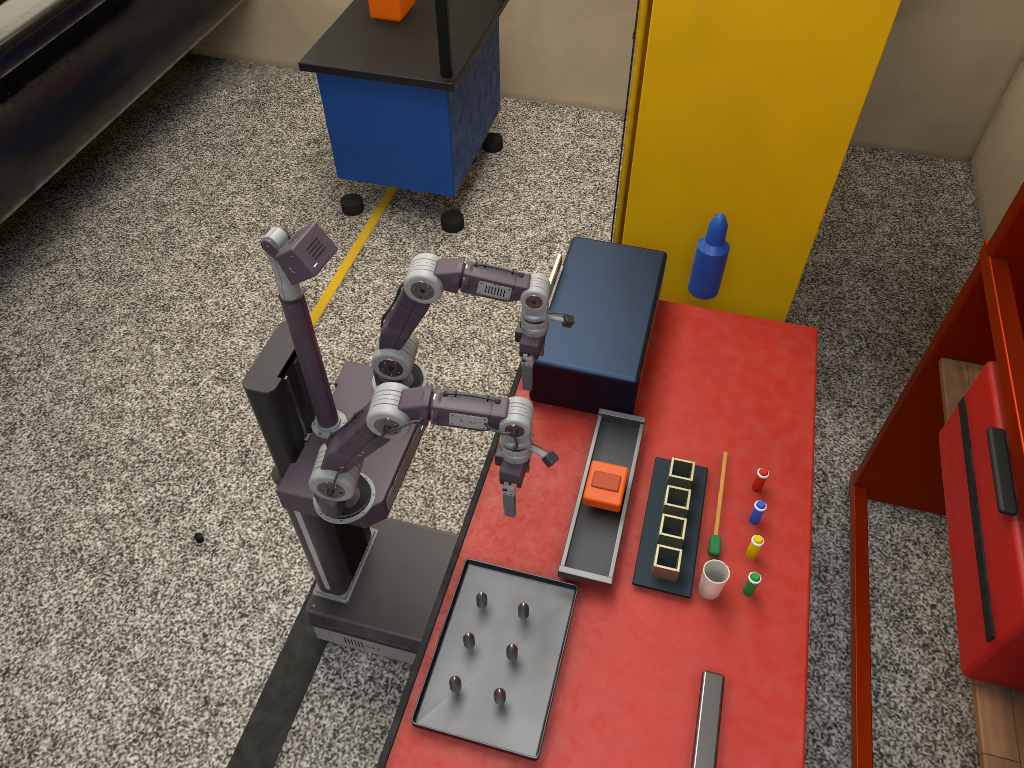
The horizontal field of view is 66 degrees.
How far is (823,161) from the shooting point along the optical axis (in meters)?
2.365

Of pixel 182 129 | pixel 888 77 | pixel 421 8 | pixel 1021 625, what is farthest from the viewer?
pixel 182 129

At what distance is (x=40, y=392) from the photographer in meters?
3.419

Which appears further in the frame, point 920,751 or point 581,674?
point 920,751

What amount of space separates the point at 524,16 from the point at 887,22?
114.71 inches

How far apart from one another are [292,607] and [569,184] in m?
2.696

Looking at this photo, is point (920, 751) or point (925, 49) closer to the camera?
point (920, 751)

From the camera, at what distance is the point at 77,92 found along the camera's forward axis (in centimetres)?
351.8

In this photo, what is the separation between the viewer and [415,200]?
14.052 feet

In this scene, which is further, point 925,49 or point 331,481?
point 925,49

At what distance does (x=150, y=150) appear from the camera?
181.26 inches

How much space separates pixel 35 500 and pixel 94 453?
269 mm

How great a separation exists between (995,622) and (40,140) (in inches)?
149.28

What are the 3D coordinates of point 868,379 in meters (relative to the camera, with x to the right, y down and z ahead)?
(1.550, -0.020, 3.442)

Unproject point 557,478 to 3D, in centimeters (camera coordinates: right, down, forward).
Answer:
(12.0, 25.0, 209.5)

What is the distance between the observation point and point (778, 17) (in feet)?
6.883

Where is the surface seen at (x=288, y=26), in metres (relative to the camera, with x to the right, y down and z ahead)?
(-1.410, -2.256, 4.997)

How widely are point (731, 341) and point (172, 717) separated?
2.129m

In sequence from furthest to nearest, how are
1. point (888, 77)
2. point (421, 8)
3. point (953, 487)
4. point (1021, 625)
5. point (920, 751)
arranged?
1. point (888, 77)
2. point (421, 8)
3. point (920, 751)
4. point (953, 487)
5. point (1021, 625)

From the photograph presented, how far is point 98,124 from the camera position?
370.3 cm

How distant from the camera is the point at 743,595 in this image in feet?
6.161

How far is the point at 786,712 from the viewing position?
67.07 inches

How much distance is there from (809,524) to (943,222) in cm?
287.4
